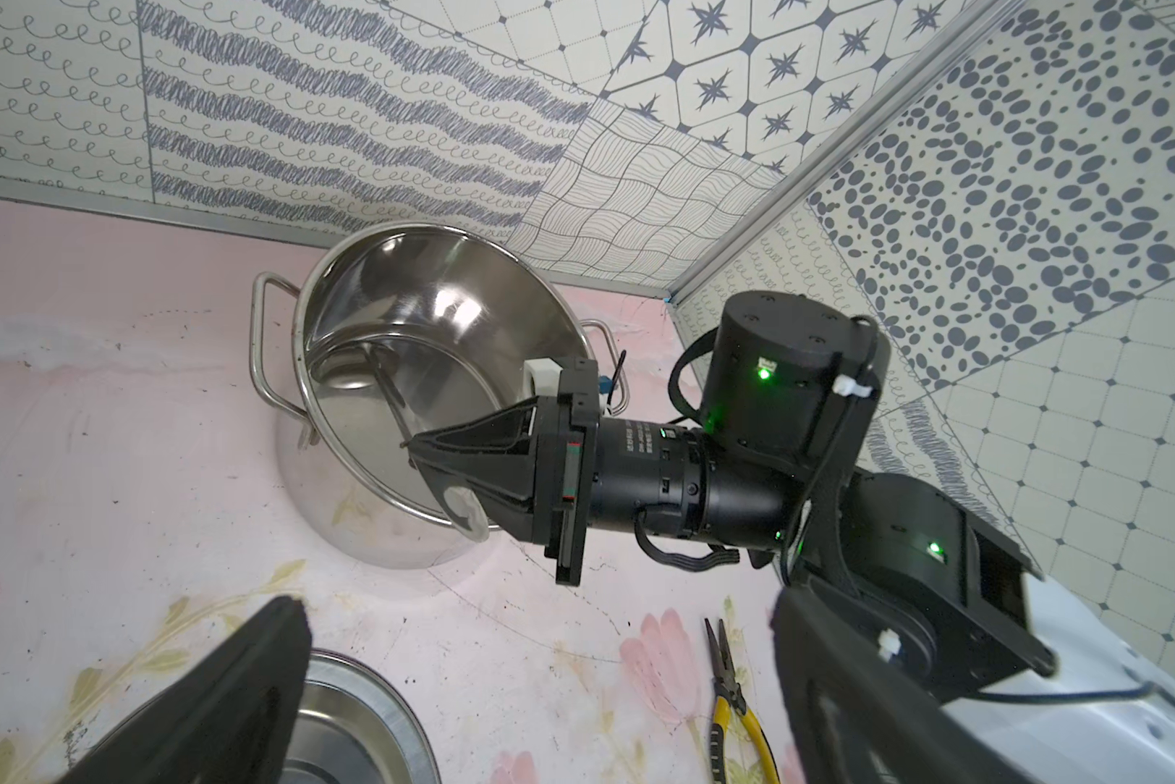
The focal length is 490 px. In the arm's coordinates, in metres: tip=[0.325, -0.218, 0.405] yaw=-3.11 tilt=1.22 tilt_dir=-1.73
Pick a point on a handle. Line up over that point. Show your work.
Handle: at (266, 279)
Where the gripper would land: (292, 739)
Error right in the picture ≈ -0.109 m
Error up in the picture ≈ 0.228 m
Picture right, in the arm's axes = (cos(yaw), sin(yaw)) = (cos(-3.11), sin(-3.11)) = (-1.000, -0.032)
Picture up, in the arm's axes = (-sin(yaw), cos(yaw)) = (0.032, -1.000)
Move = error right × picture right + error up × picture up = -0.109 × (-1.000, -0.032) + 0.228 × (0.032, -1.000) = (0.116, -0.225) m
Target = tip + move = (0.325, -0.218) + (0.116, -0.225) = (0.441, -0.443) m
Distance to move = √(0.116² + (-0.225)²) = 0.253 m
Lined up already (within 0.02 m)? 0.253 ≥ 0.02, so no
